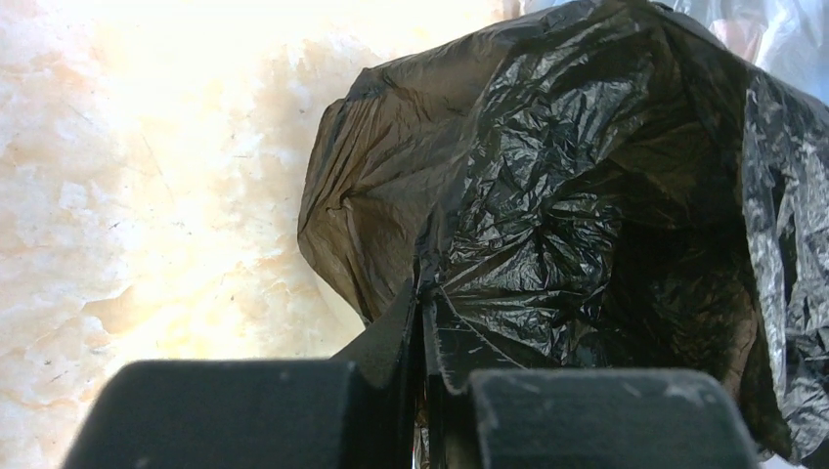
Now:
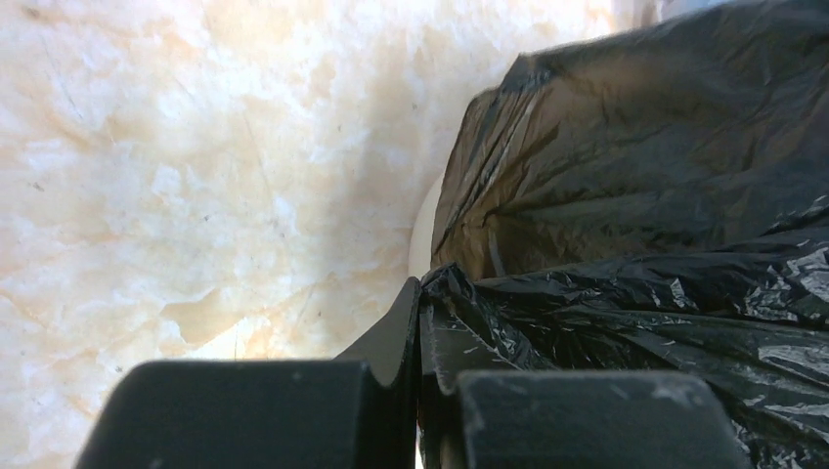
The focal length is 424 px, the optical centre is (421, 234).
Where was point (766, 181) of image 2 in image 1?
[499, 156]
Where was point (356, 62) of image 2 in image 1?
[242, 77]
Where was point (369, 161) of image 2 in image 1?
[264, 163]
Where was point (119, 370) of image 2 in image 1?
[48, 364]
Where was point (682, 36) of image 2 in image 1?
[456, 54]
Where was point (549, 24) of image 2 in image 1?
[424, 28]
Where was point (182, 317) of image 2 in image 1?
[102, 312]
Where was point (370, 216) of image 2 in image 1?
[270, 210]
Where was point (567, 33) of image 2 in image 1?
[442, 34]
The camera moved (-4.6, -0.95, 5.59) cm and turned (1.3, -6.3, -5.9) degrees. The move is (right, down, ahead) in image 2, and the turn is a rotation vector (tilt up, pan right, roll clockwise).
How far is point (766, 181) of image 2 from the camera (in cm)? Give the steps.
Same point in image 1: (499, 156)
Lens distortion: small
Corrected for the turn = (499, 156) rotated by (-1.3, 6.3, 5.9) degrees = (555, 175)
Disparity in x = 555 - 766 = -211 px
Pixels from centre = 555 - 421 = 134 px
Depth = (focal length * move right - pixels from centre * move ahead) / disparity = (424 * (-4.6) - 134 * 5.59) / (-211) = (-1950.4 - 749.06) / (-211) = -2699.46 / (-211) = 12.8 cm
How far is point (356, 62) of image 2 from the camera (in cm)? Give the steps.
Same point in image 1: (242, 77)
Lens distortion: small
Corrected for the turn = (242, 77) rotated by (-1.3, 6.3, 5.9) degrees = (311, 79)
Disparity in x = 311 - 356 = -45 px
Pixels from centre = 311 - 421 = -110 px
Depth = (focal length * move right - pixels from centre * move ahead) / disparity = (424 * (-4.6) - (-110) * 5.59) / (-45) = (-1950.4 - (-614.9)) / (-45) = -1335.5 / (-45) = 29.7 cm
